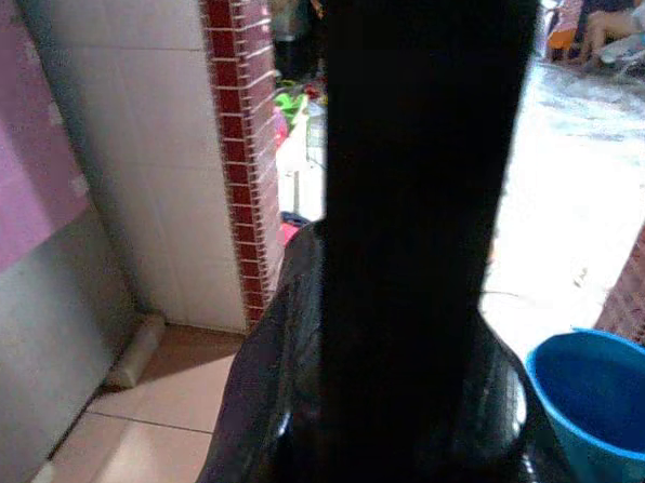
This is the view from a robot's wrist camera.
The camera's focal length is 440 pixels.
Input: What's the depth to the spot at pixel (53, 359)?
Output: approximately 84.5 centimetres
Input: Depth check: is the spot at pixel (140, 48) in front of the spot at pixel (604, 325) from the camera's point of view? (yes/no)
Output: yes
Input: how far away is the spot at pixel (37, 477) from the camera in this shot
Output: approximately 83.8 centimetres
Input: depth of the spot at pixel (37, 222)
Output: approximately 76.8 centimetres
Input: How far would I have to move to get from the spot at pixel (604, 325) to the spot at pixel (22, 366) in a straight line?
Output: approximately 127.7 centimetres
